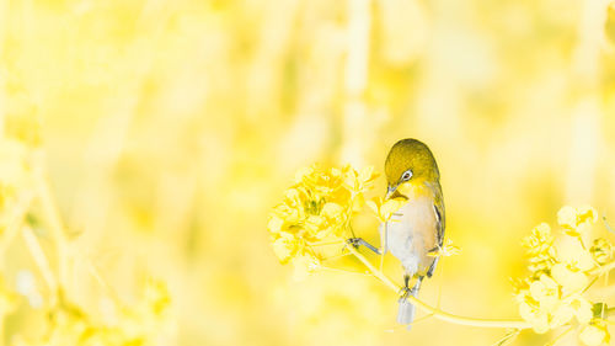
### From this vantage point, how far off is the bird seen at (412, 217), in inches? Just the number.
18.3

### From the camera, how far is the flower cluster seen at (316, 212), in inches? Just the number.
17.7

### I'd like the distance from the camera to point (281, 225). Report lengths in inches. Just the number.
17.6

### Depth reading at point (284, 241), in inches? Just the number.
17.5

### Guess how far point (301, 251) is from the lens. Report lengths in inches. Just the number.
17.7

